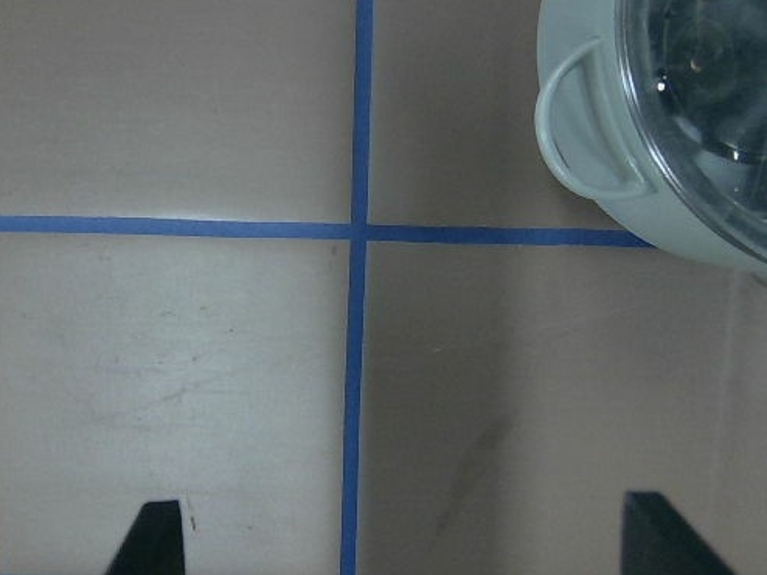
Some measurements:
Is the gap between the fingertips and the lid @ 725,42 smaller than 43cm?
yep
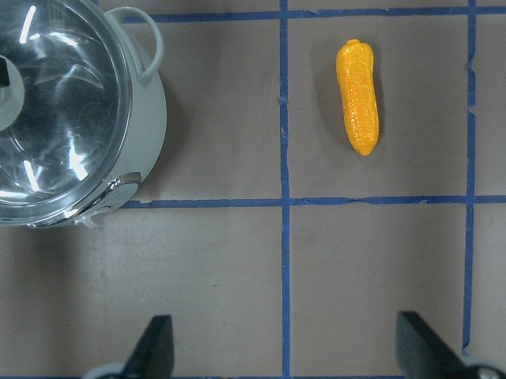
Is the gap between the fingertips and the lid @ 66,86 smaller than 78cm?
yep
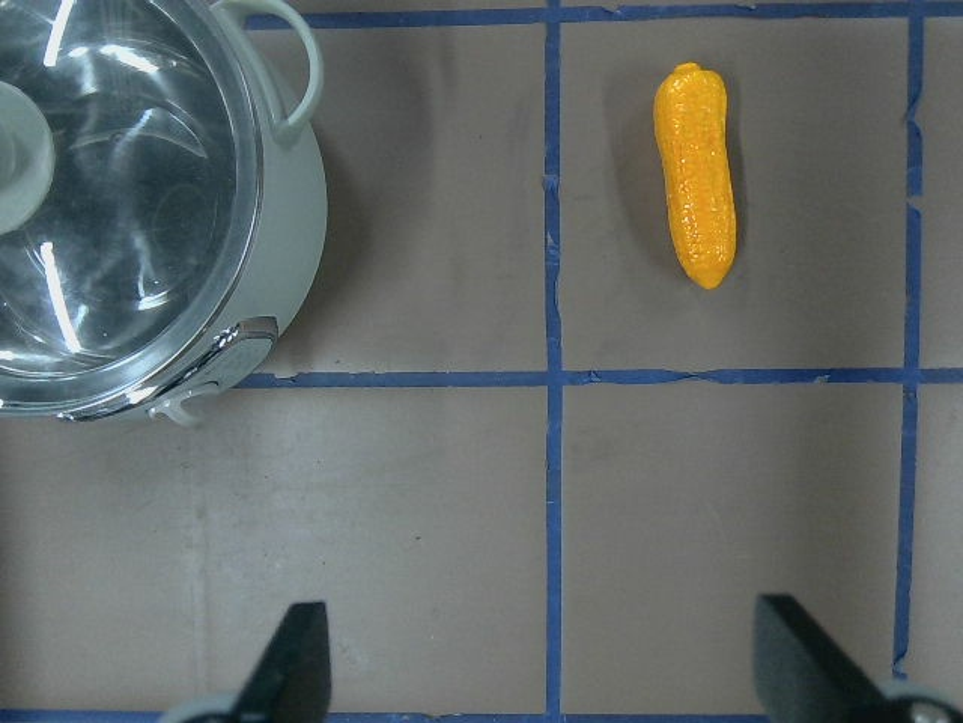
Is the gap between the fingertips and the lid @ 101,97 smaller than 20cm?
nope
